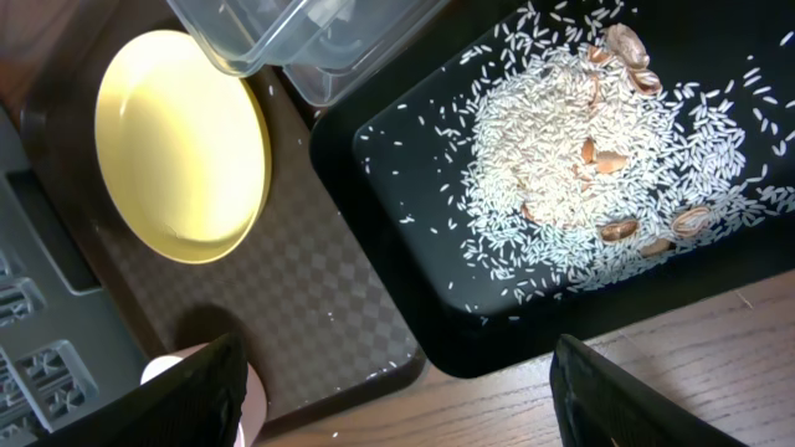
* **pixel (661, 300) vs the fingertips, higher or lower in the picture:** higher
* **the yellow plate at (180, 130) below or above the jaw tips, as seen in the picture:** above
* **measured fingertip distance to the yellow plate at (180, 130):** 323 mm
